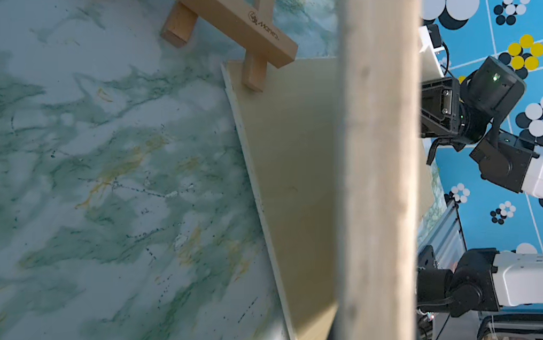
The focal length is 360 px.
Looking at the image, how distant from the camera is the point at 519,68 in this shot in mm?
667

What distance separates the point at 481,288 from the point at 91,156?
49.6 cm

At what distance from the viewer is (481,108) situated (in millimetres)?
432

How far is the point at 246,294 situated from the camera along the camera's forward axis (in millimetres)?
378

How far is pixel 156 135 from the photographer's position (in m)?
0.33

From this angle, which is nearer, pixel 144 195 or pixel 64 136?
pixel 64 136

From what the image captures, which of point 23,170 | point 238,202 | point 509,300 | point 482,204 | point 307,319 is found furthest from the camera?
point 482,204

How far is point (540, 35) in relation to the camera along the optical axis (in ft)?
2.04

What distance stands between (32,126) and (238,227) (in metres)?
0.18

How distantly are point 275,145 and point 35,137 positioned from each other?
0.21 m

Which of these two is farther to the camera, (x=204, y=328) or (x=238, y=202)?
(x=238, y=202)

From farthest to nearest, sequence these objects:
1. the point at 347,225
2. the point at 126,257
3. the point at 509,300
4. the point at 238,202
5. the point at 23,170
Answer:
the point at 509,300, the point at 238,202, the point at 126,257, the point at 23,170, the point at 347,225

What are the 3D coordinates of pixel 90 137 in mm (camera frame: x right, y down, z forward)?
(-122, -25, 297)

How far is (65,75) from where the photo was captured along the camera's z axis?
0.29 m

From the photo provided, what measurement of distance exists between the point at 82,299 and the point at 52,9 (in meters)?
0.18

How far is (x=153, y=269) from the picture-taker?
320 millimetres

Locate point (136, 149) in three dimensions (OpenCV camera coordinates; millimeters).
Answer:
(-99, -18, 318)

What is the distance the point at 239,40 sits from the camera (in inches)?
14.08

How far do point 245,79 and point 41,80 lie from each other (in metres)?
0.16

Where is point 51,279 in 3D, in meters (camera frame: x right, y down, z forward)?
(-0.128, 0.059, 0.276)

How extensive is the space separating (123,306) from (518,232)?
821mm

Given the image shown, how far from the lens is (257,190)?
385 millimetres

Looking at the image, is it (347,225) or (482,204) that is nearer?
(347,225)
